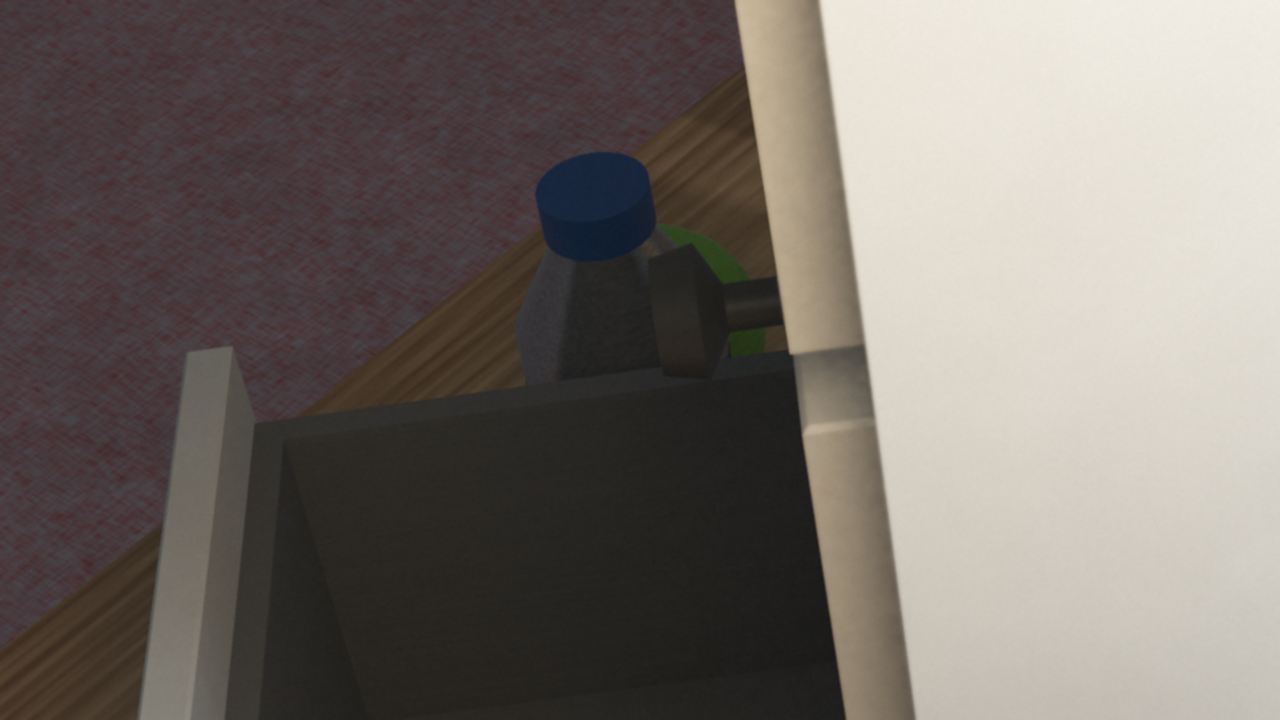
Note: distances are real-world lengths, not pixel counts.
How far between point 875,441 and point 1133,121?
0.080 meters

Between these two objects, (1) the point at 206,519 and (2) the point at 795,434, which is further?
(2) the point at 795,434

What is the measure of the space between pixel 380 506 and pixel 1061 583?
331mm

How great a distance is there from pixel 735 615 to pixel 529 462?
0.254 feet

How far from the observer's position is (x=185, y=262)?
212.1cm

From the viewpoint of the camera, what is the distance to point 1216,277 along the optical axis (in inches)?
16.64

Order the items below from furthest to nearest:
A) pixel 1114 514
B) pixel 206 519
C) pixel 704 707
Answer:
pixel 704 707 > pixel 206 519 > pixel 1114 514

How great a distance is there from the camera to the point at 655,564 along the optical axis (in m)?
0.780

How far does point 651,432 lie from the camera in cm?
75.1

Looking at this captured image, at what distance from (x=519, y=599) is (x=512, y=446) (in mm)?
54

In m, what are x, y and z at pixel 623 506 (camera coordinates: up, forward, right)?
(-0.038, 0.766, -0.004)

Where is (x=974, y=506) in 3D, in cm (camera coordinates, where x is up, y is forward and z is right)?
(-2.2, 44.9, 5.1)

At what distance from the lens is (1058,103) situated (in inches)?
15.85

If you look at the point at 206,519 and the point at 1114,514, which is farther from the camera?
the point at 206,519

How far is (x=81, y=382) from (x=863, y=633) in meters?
1.599

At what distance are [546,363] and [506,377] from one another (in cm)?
16.2

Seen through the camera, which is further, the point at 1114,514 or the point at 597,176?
the point at 597,176

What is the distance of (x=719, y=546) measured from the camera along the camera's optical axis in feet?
2.548

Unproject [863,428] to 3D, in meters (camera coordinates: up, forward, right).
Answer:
(-0.011, 0.462, 0.035)

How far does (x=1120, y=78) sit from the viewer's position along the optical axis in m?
0.400

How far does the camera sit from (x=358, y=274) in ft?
6.822

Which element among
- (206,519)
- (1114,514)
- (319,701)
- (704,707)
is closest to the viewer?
(1114,514)

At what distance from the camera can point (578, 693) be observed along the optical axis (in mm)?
810
